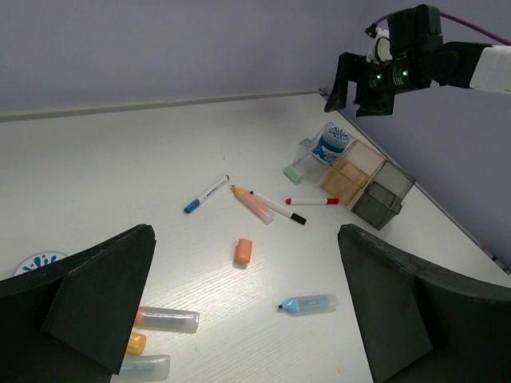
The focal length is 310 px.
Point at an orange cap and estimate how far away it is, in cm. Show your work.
Position in the image: (243, 249)
Edge pixels: (241, 263), (245, 239)
Span in the image = √((245 - 241)² + (263 - 239)²) = 24 px
Actual span ≈ 4.1 cm
Depth = focal length × actual span / span in the image = 310 × 4.1 / 24 = 53.0 cm
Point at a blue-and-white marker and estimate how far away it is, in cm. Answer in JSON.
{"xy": [224, 179], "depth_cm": 60.8}
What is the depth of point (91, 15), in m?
0.536
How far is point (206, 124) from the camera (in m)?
0.708
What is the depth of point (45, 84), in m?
0.578
